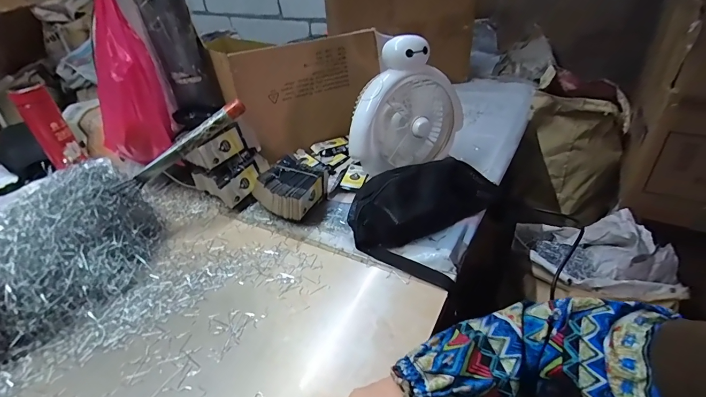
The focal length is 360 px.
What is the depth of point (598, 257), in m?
0.76
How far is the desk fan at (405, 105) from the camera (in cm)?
70.3
